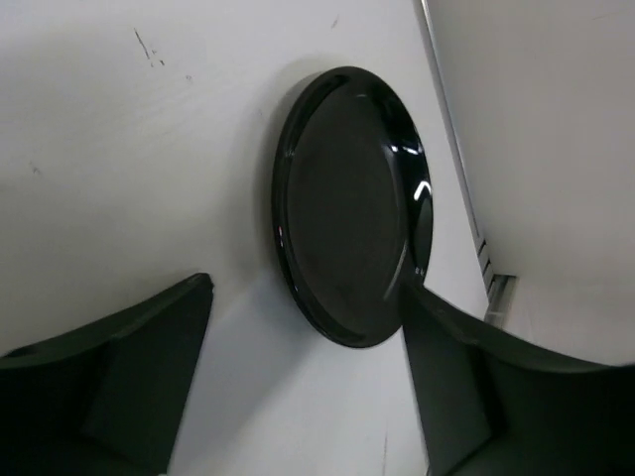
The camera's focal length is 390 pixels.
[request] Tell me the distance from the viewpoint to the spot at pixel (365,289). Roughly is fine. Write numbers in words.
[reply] Twenty-two centimetres.
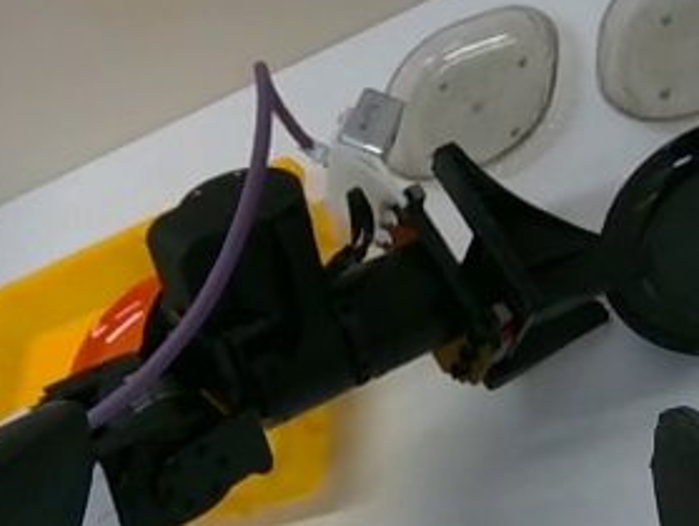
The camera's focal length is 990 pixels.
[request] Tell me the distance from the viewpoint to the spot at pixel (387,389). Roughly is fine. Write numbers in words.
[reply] Sixty-three centimetres.
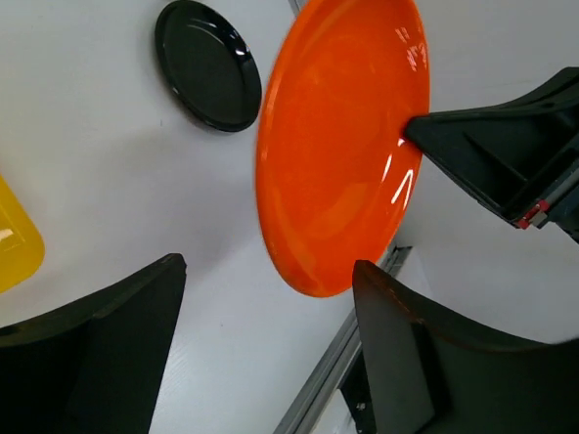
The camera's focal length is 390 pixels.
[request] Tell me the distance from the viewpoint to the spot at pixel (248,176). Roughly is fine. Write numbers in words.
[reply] Forty-six centimetres.
